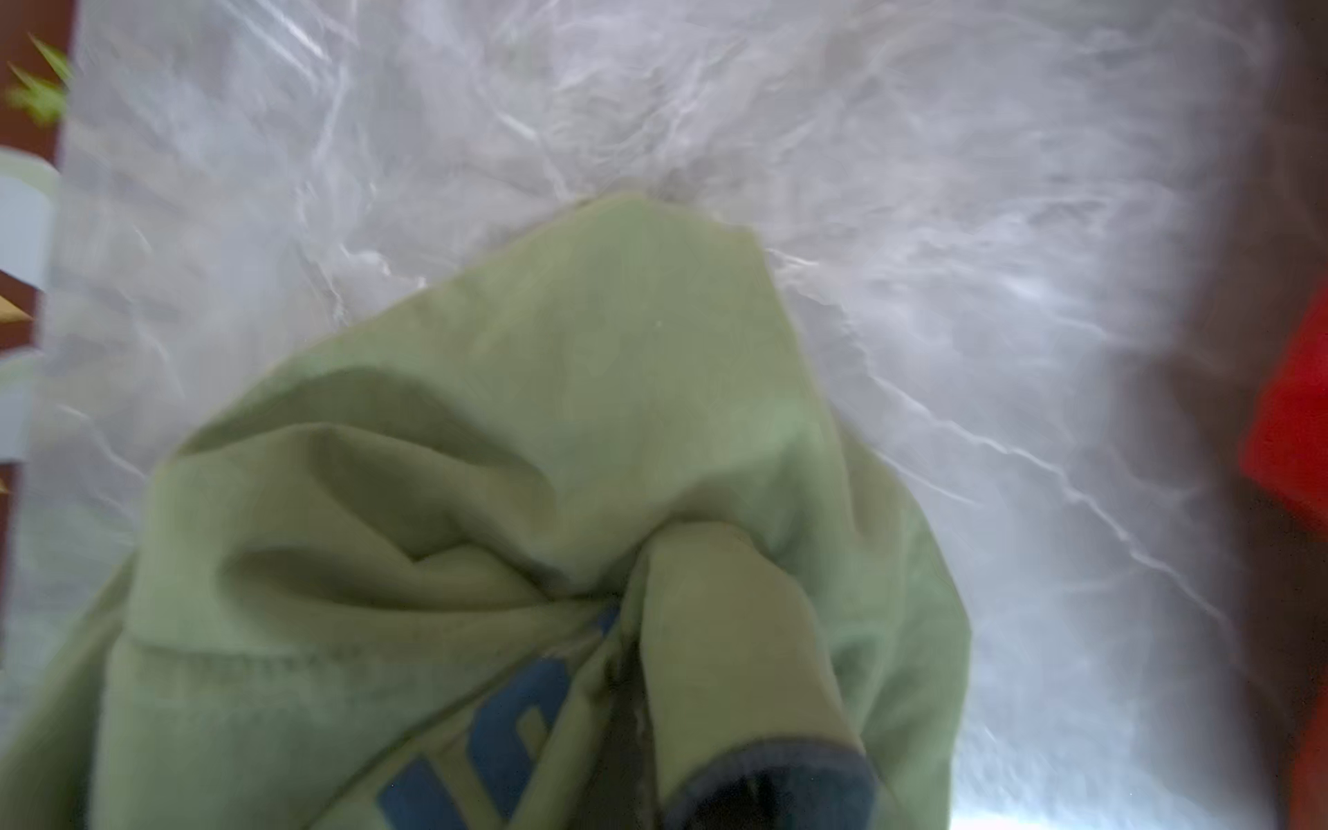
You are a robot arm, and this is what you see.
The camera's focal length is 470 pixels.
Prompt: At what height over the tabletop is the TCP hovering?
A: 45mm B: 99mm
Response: A: 45mm

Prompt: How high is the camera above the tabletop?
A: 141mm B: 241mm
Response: A: 141mm

